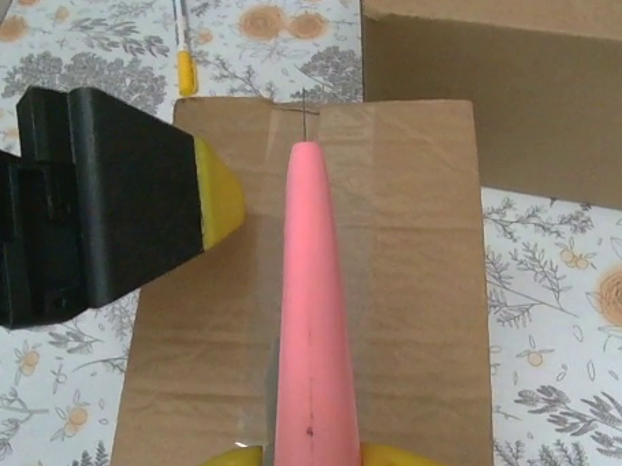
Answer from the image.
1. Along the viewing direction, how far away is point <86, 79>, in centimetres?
47.8 centimetres
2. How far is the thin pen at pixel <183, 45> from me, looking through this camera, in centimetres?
47.4 centimetres
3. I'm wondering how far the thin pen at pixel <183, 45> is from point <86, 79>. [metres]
0.092 metres
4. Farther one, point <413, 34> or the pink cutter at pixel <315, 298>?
Point <413, 34>
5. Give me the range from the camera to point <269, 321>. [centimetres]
20.1 centimetres
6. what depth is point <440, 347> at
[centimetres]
19.2 centimetres
